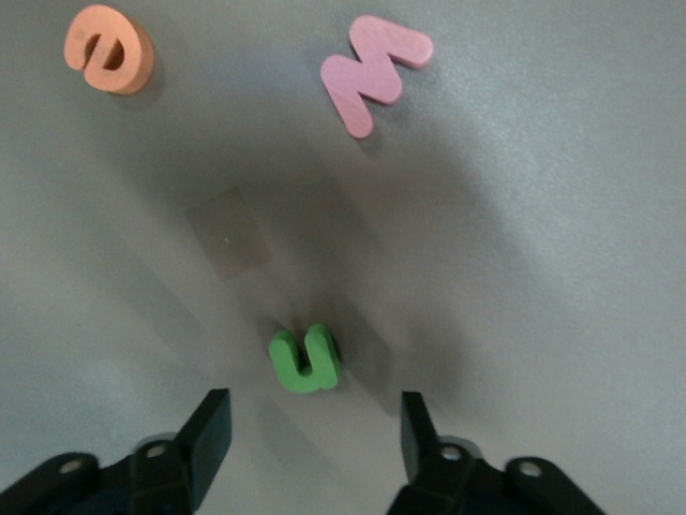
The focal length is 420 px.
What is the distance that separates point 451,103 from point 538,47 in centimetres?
3.0

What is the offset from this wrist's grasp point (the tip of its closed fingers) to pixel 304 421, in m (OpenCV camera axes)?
(-0.006, 0.008, 0.008)

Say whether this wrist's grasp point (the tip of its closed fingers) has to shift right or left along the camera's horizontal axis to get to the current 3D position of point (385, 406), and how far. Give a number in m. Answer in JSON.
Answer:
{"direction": "right", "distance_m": 0.027}

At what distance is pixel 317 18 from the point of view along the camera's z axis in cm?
13.2

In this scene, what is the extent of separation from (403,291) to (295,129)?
0.226ft

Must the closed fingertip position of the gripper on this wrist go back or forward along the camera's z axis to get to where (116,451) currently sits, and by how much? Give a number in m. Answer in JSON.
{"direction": "forward", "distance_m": 0.023}

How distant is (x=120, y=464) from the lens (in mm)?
117

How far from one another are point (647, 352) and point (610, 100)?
90mm

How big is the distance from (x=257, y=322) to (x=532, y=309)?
0.338 ft

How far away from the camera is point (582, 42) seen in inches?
4.96

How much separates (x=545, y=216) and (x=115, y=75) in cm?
15.1

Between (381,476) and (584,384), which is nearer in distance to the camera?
(584,384)

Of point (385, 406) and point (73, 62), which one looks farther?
point (385, 406)

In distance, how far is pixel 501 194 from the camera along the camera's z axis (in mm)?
140

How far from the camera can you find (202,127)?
0.475 feet

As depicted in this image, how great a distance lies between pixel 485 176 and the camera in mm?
139

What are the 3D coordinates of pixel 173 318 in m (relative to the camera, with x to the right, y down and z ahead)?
(-0.069, 0.024, 0.166)

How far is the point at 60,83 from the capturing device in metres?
0.15

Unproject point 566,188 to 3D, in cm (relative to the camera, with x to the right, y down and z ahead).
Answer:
(7.4, -2.4, 13.7)

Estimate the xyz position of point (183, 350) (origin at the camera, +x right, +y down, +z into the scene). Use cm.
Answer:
(-6.6, 3.7, 16.9)

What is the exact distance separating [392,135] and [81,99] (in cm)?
11.2

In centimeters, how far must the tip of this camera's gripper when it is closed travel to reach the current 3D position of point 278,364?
2.6

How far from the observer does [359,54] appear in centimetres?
12.8

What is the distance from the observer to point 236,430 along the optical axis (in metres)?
0.18

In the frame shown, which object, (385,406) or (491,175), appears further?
(385,406)
